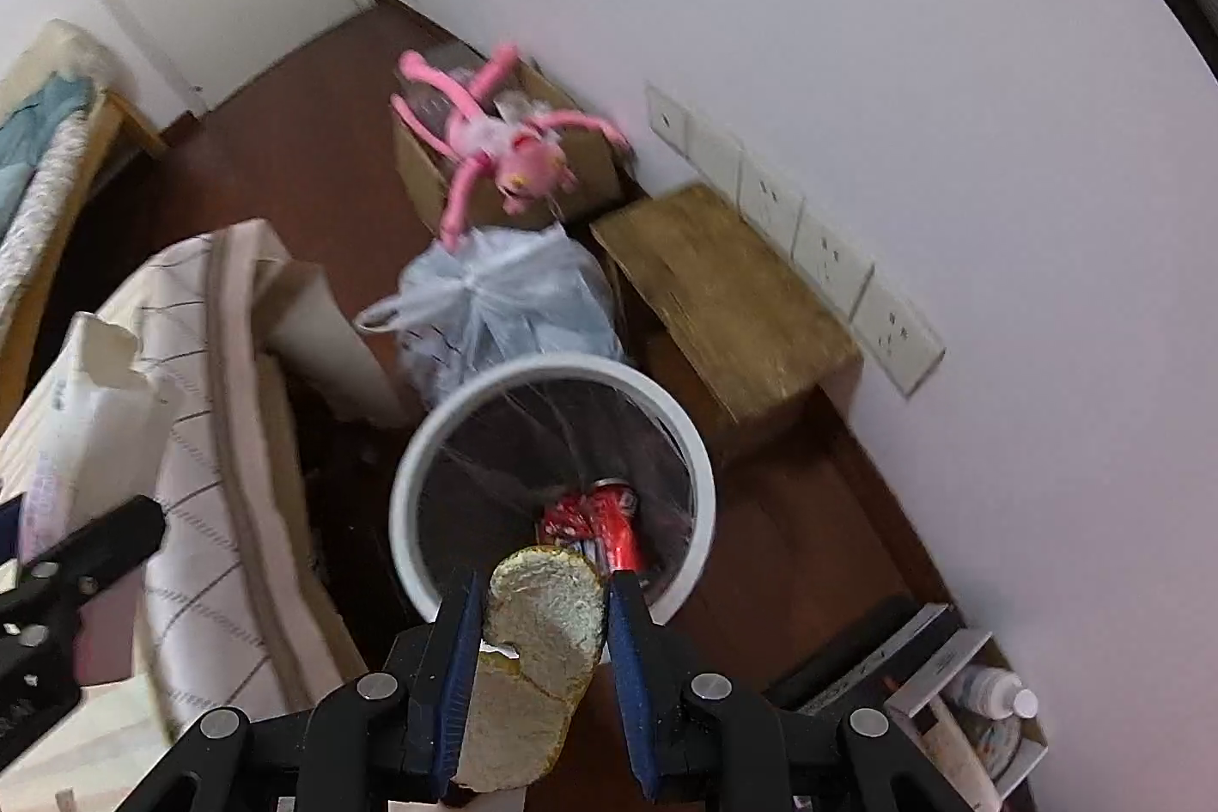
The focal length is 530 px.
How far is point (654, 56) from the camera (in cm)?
44.9
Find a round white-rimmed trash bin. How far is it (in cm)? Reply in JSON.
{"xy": [544, 426], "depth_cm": 50.5}
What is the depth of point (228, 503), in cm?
33.2
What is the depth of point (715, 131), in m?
0.45
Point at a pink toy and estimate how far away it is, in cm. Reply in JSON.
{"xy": [525, 158], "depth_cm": 57.5}
